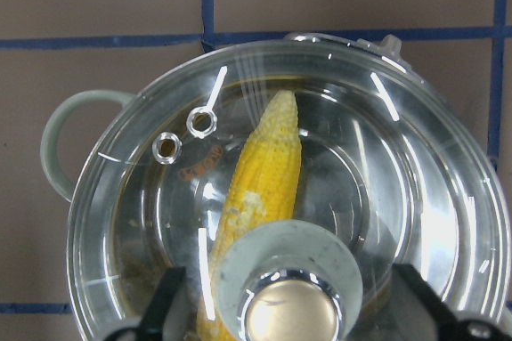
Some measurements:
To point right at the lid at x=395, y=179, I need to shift 9cm to the right and 1cm up.
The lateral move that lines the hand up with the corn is 1cm to the left.
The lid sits 30cm from the camera.
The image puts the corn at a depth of 27cm.
